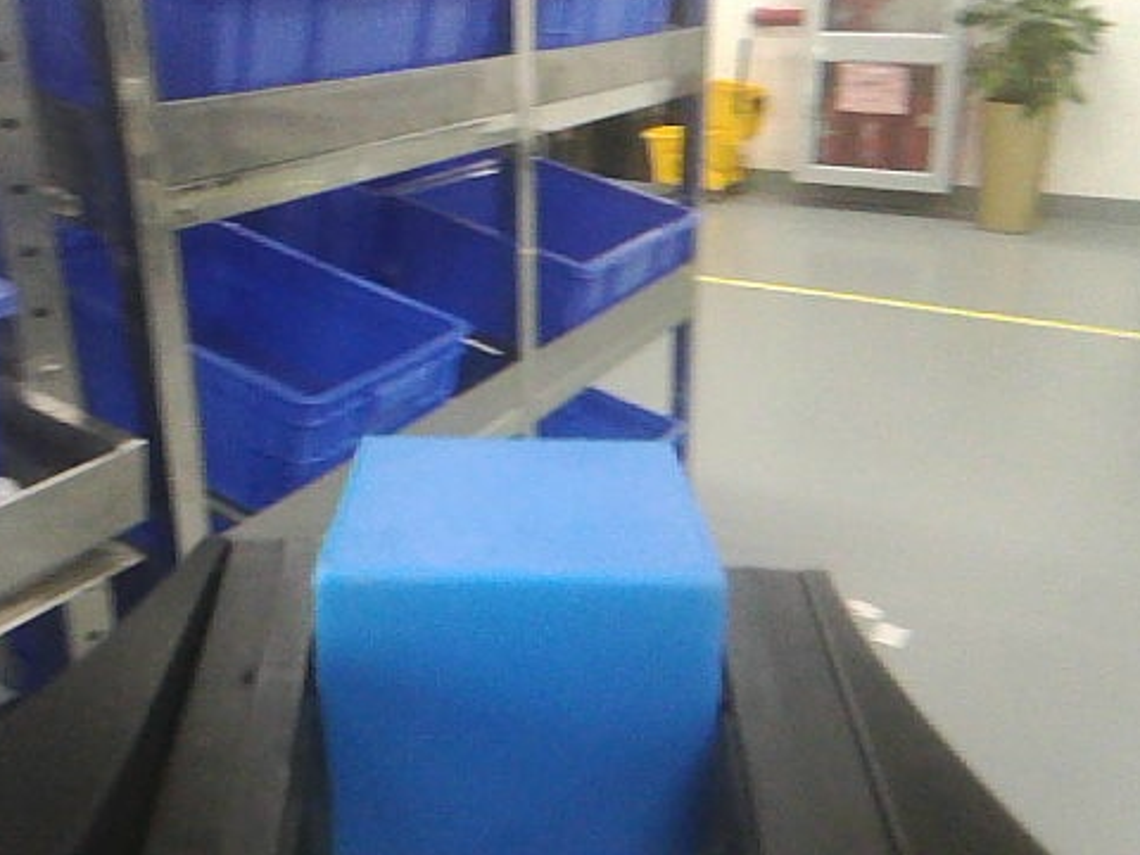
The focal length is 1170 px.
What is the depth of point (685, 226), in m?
2.17
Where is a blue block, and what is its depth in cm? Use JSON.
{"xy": [516, 680], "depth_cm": 9.6}
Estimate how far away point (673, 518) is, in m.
0.10
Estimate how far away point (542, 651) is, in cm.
9.6
